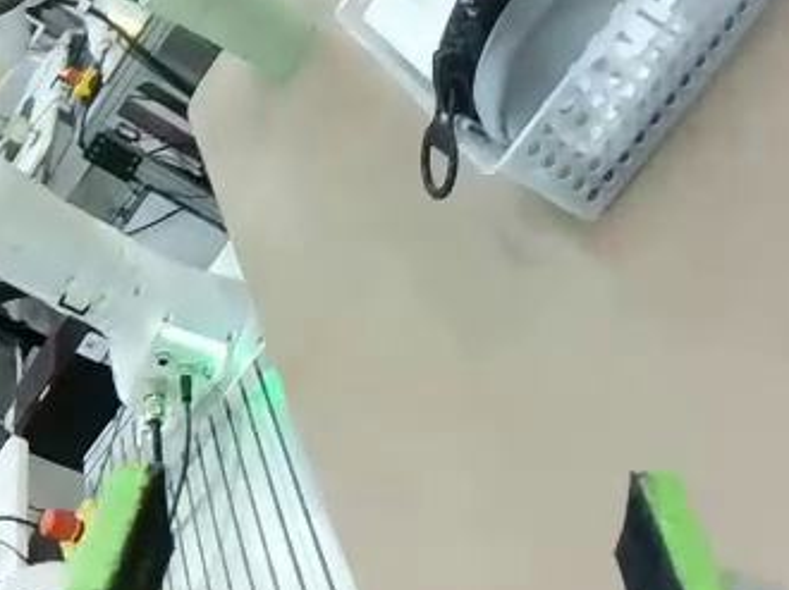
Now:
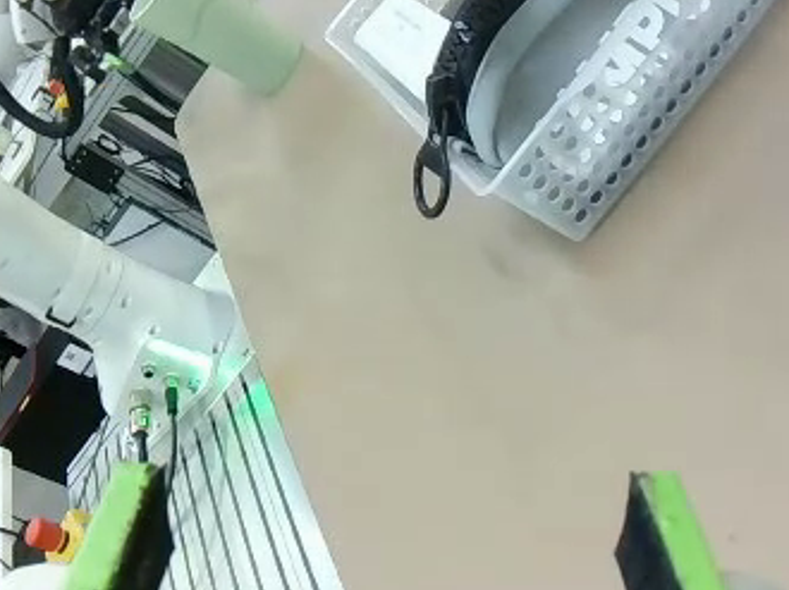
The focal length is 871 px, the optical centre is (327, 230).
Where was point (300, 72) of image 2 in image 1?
[312, 53]
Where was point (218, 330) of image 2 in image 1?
[232, 317]
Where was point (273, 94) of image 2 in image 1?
[286, 76]
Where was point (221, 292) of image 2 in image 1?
[234, 279]
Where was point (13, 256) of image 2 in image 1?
[26, 243]
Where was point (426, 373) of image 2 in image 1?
[437, 359]
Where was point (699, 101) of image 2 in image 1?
[713, 75]
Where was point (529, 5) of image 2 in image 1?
out of view
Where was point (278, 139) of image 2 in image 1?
[290, 123]
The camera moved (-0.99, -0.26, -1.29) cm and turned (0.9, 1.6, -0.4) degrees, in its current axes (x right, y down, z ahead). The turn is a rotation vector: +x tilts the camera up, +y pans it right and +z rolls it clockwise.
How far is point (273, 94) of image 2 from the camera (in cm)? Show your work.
Same point in image 1: (286, 76)
Lens distortion: small
Corrected for the turn = (286, 76) rotated by (-0.9, -1.6, 0.4) degrees = (263, 89)
Parallax in x = 263 − 273 = -10 px
Pixels from centre = 263 − 327 = -64 px
Depth = (focal length × move right − pixels from centre × move ahead) / parallax = (871 × (-0.99) − (-64) × (-1.29)) / (-10) = (-862.29 − 82.56) / (-10) = -944.85 / (-10) = 94.5 cm
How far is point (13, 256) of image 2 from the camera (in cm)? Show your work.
Same point in image 1: (26, 243)
Lens distortion: too large to triangulate
Depth by eye ≈ 85.9 cm
